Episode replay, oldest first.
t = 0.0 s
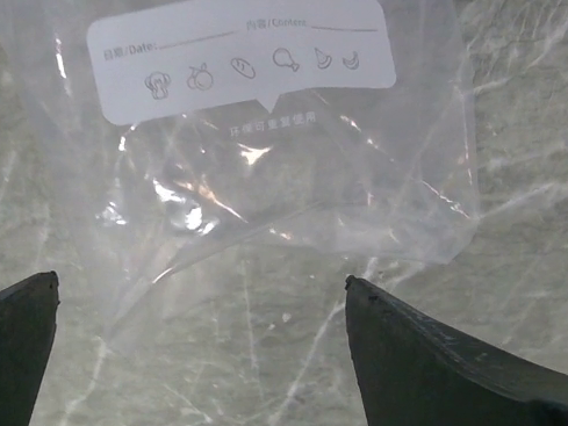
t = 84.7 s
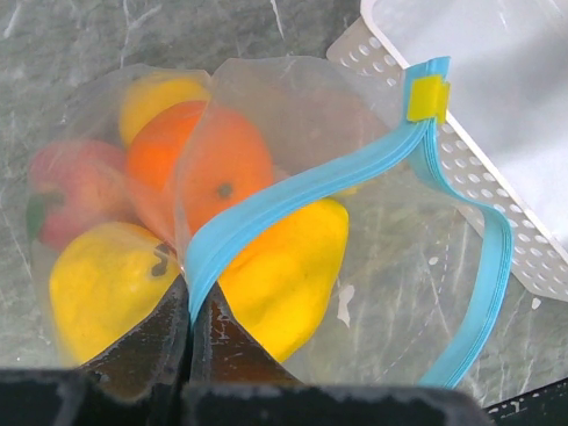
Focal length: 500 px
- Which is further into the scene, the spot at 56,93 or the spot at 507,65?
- It's the spot at 507,65.
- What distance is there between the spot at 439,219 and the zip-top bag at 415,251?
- Straight line: 33 millimetres.
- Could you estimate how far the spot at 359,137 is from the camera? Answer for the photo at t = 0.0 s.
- I'd say 300 millimetres.
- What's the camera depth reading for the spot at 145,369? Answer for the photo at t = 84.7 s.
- Estimated at 77 millimetres.
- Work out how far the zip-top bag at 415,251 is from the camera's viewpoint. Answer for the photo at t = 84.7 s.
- The zip-top bag at 415,251 sits about 418 millimetres away.
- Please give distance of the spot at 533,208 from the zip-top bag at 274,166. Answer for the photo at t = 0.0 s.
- I get 154 millimetres.
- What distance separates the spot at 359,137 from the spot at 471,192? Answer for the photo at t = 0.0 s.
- Straight line: 74 millimetres.
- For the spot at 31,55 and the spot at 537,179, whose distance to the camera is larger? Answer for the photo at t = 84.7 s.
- The spot at 537,179 lies farther out.
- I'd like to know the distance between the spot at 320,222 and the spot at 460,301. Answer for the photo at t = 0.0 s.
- It comes to 105 millimetres.
